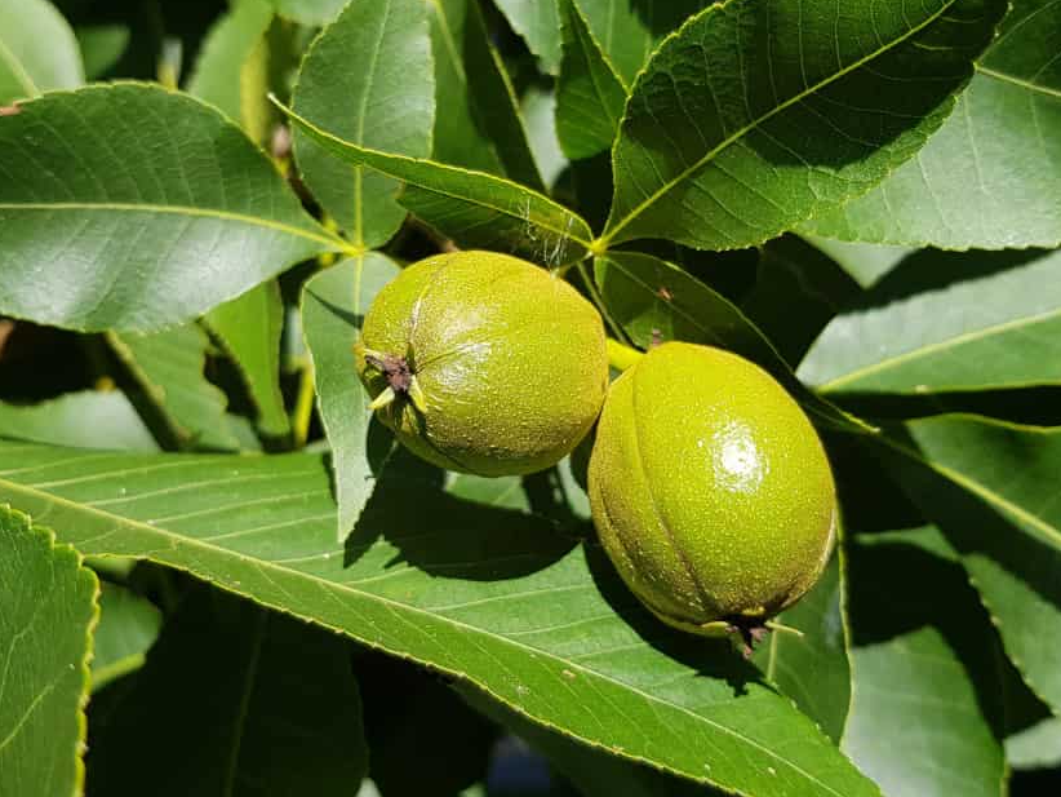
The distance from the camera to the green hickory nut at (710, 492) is 21.0 centimeters.
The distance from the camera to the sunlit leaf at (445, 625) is 22.2 centimeters.
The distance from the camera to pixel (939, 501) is 27.3 centimeters.
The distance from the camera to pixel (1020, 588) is 26.2 centimeters.
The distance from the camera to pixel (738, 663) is 22.6 centimeters.
